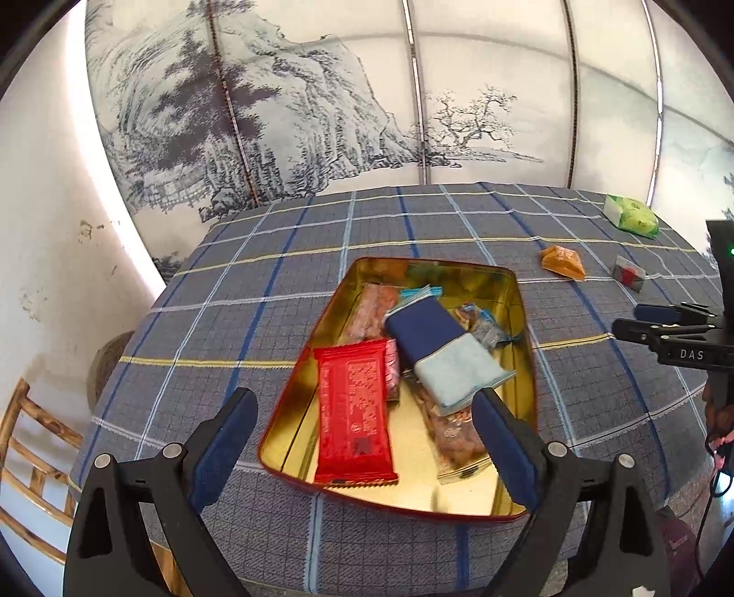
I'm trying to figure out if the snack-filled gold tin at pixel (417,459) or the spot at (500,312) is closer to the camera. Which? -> snack-filled gold tin at pixel (417,459)
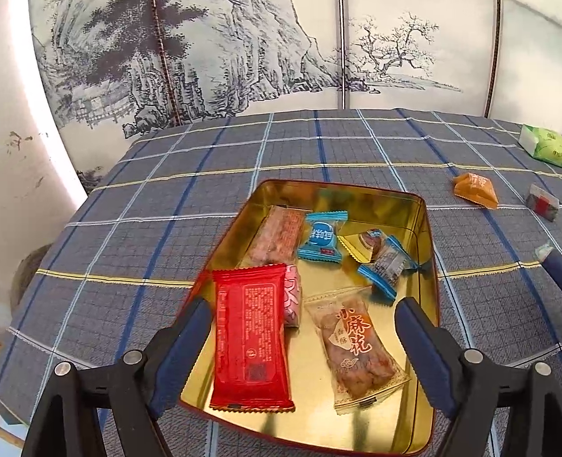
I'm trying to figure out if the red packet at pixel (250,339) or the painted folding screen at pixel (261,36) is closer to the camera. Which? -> red packet
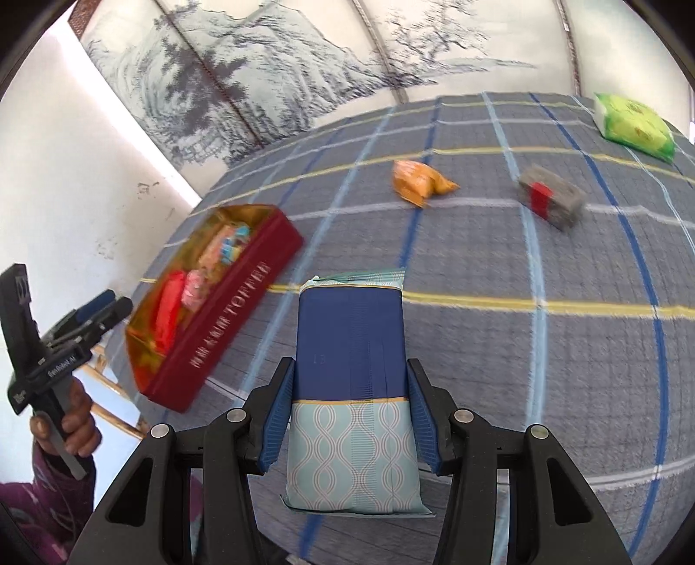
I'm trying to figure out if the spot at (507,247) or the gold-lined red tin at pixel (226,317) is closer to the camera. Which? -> spot at (507,247)
